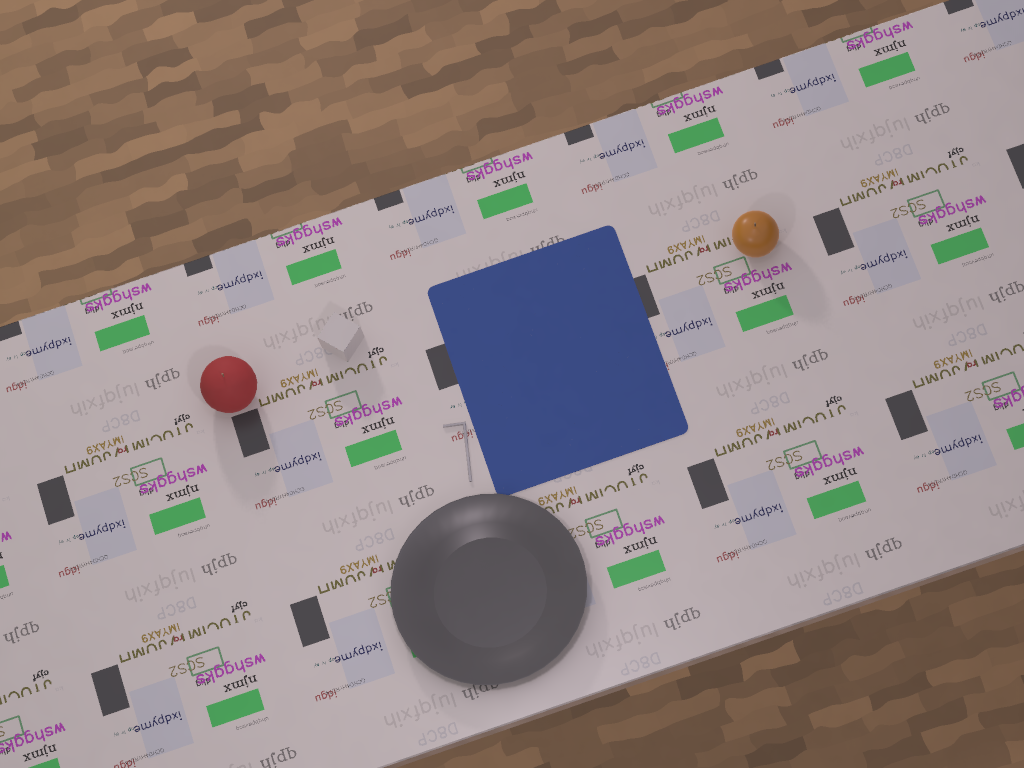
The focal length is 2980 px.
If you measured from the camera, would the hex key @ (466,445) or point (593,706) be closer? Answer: The hex key @ (466,445)
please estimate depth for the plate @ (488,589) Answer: 402 centimetres
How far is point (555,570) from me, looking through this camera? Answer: 401 centimetres
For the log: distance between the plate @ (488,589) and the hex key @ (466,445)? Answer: 21 centimetres
